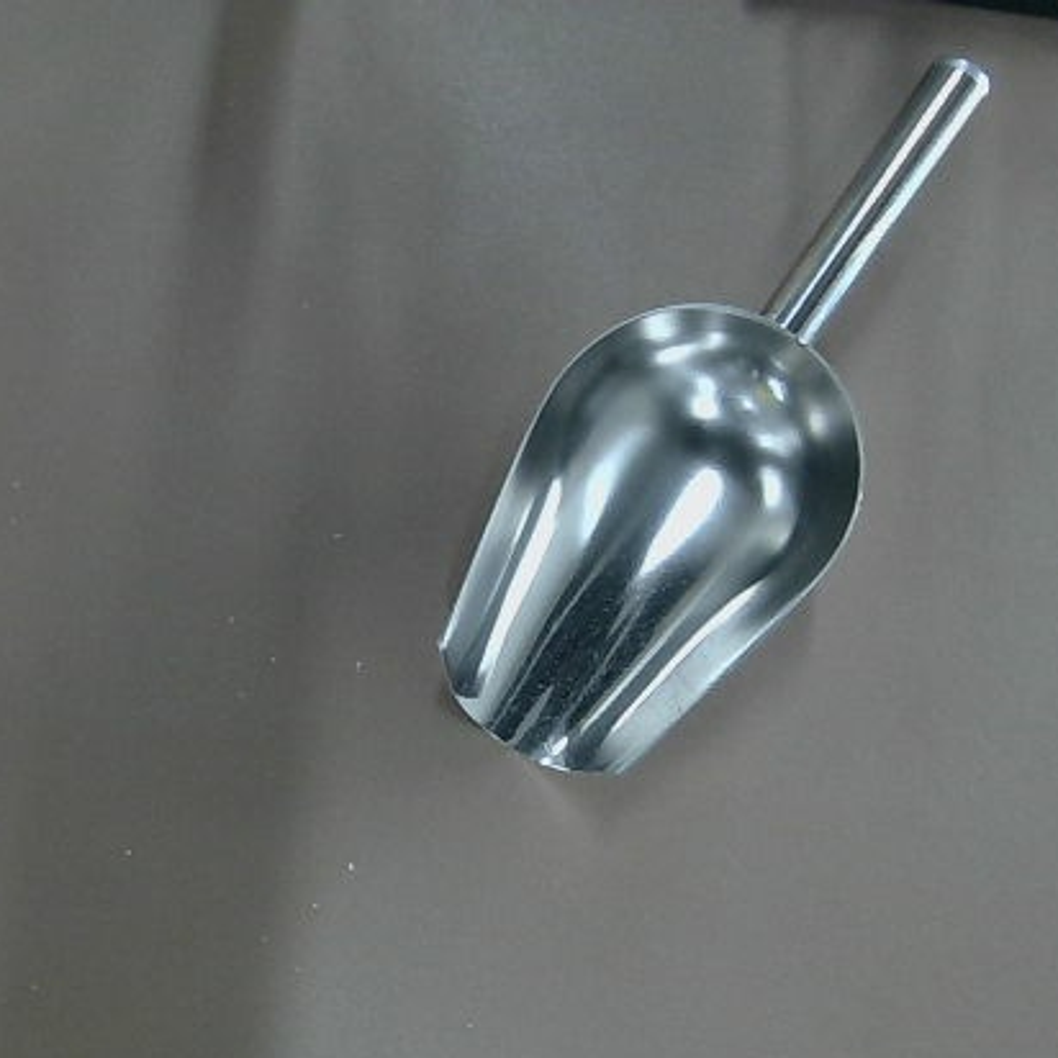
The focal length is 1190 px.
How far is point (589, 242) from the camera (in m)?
0.394
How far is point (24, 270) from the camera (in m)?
0.391
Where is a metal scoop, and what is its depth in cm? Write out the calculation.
Position in the image: (658, 579)
Edges: (645, 314), (850, 519)
Span in pixels = sqrt((850 - 645)^2 + (519 - 314)^2) = 290 px
True span ≈ 8.4 cm
Distance = focal length * true span / span in pixels = 1190 * 8.4 / 290 = 34.5 cm
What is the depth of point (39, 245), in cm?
39.2
